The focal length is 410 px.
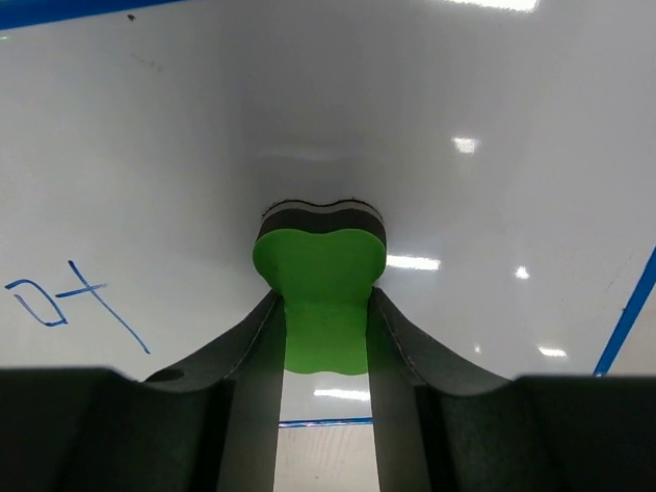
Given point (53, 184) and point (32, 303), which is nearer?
point (53, 184)

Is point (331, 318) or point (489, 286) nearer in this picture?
point (331, 318)

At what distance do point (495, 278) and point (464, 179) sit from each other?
0.157 ft

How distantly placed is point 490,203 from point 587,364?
0.369ft

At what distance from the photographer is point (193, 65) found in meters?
0.11

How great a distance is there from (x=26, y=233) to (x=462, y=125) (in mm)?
152

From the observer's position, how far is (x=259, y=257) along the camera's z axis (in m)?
0.12

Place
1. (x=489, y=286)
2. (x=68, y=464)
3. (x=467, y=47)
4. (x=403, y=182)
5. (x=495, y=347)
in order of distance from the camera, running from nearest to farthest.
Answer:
(x=68, y=464) < (x=467, y=47) < (x=403, y=182) < (x=489, y=286) < (x=495, y=347)

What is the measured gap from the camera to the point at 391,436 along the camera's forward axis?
3.38 inches

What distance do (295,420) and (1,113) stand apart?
0.19 meters

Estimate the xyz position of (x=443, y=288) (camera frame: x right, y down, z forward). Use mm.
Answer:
(45, 17, 159)

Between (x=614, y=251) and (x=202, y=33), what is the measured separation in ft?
0.50

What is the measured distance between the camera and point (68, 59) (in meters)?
0.11

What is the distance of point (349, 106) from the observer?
0.11m

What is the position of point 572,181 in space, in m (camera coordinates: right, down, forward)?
(0.078, -0.020, 0.128)

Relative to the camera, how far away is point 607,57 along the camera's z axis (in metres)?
0.10

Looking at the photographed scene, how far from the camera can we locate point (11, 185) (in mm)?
131

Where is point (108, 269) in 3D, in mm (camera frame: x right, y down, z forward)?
(-84, 9, 154)

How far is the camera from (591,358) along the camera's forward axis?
185 mm

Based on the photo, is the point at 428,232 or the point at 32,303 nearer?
the point at 428,232

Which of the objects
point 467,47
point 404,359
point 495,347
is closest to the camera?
point 404,359

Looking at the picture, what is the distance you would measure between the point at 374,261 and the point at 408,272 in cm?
3.5

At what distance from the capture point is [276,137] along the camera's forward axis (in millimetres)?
119
